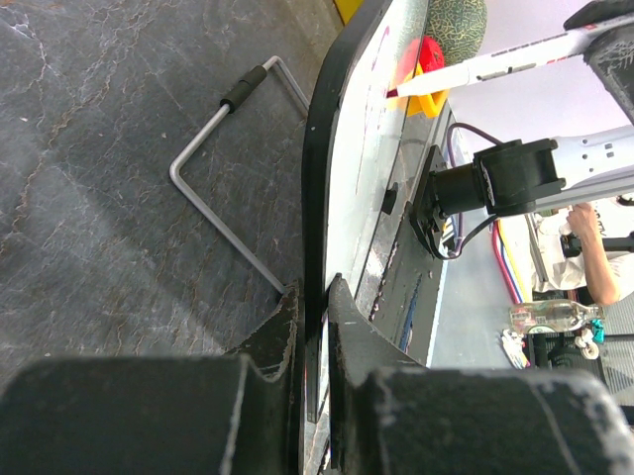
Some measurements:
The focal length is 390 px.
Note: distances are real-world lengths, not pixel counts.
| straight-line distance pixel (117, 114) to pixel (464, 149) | 29 inches. |
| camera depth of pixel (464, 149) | 32 inches. |
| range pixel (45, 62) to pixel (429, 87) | 6 inches. |
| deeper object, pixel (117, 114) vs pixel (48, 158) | Pixel (117, 114). |
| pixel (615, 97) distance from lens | 7 inches. |
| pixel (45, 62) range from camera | 6 inches. |
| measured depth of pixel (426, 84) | 6 inches. |
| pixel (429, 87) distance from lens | 6 inches. |
